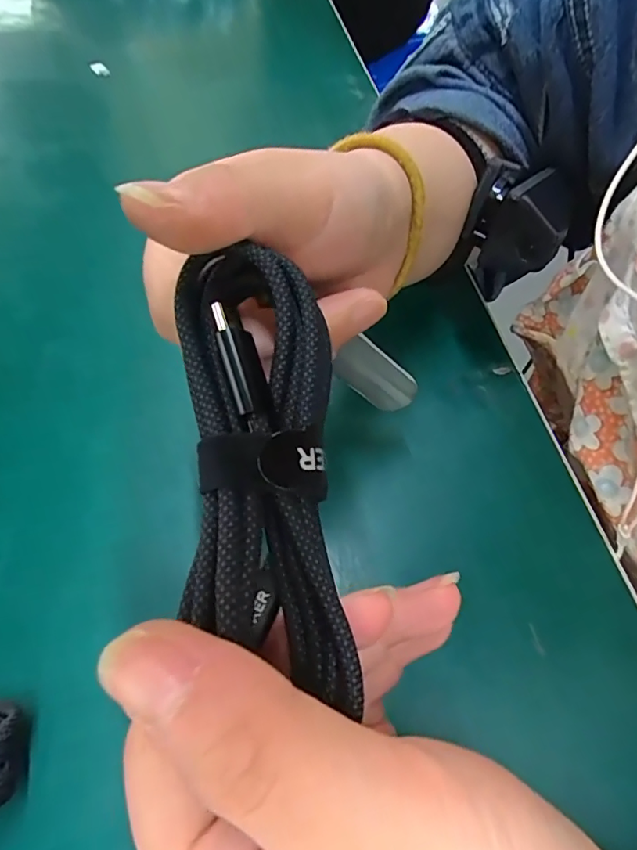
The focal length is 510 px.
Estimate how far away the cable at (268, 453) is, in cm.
11.1
